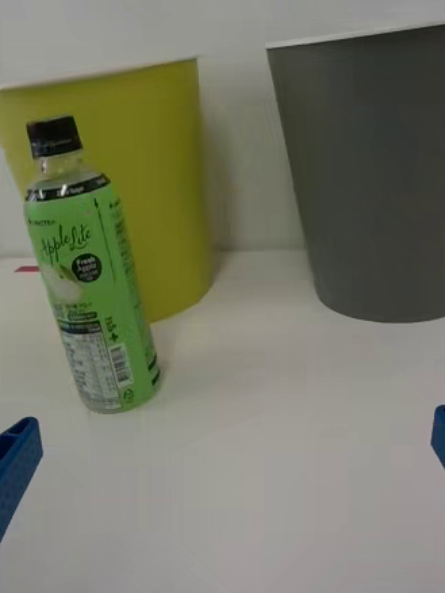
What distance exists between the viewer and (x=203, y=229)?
0.529 meters

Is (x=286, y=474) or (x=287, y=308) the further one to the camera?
(x=287, y=308)

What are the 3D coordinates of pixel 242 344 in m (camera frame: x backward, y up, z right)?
(-0.453, -0.040, 0.017)

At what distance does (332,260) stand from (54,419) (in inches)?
10.02

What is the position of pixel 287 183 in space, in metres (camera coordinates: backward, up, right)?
(-0.593, 0.128, 0.073)

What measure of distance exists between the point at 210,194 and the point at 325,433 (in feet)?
1.190

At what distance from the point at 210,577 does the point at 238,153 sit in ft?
1.454

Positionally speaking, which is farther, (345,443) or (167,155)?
(167,155)

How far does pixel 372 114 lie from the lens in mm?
365

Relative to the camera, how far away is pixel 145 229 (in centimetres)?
47.3

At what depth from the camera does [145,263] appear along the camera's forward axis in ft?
1.597

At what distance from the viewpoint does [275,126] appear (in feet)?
1.848

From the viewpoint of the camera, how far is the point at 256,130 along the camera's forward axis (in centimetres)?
57.1

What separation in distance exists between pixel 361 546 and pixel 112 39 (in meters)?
0.535

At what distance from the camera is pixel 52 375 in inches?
17.91

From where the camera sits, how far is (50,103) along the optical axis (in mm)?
401

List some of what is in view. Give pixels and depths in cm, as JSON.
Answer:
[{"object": "gray bin", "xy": [402, 171], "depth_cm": 38.2}, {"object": "small plastic bottle", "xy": [91, 297], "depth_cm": 34.8}, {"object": "light green bin", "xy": [139, 184], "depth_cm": 45.1}]

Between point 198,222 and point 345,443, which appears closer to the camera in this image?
point 345,443
